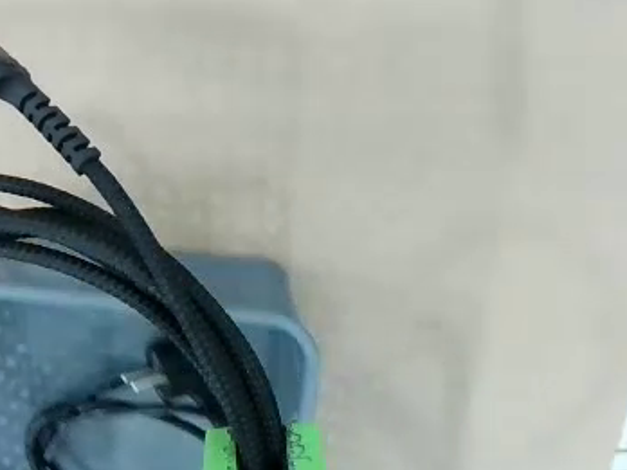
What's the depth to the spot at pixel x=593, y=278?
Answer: Estimated at 41.2 cm.
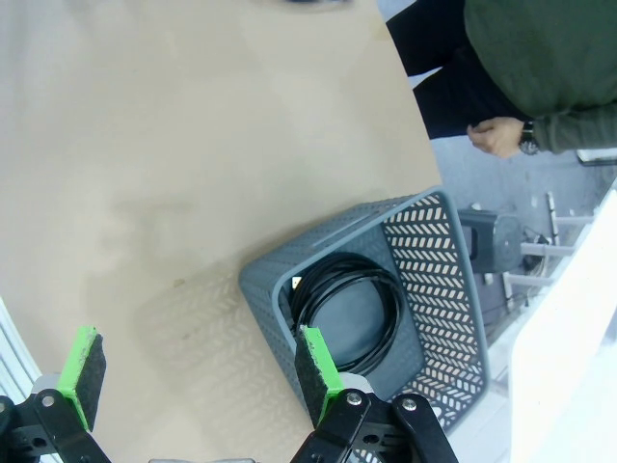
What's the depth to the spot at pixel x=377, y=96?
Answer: Estimated at 37.0 cm.
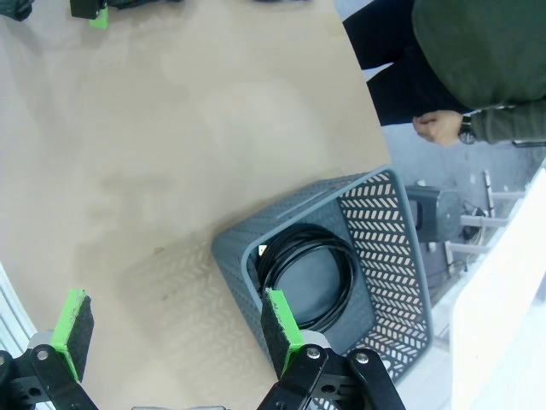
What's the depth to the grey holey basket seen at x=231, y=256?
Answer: Estimated at 29.1 cm.
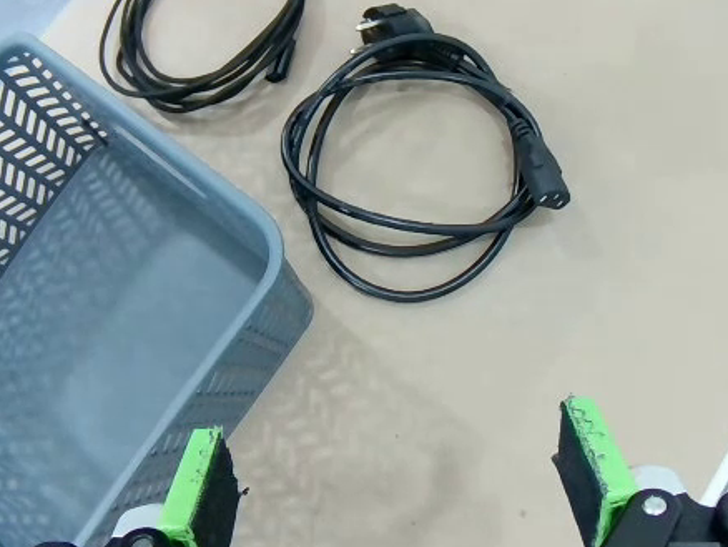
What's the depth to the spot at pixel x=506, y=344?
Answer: Estimated at 34.0 cm.
